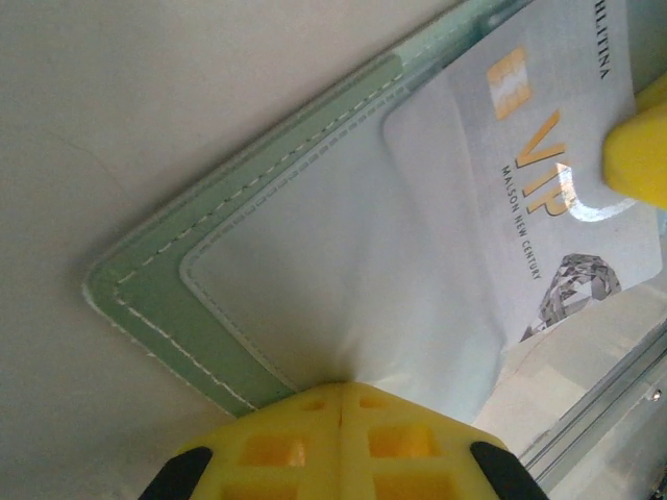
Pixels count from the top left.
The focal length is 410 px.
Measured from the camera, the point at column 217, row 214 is 61 mm away.
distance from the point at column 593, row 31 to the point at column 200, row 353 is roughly 98 mm
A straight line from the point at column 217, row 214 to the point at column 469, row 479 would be 51 mm long.
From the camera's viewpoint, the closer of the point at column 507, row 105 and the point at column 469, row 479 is the point at column 469, row 479.
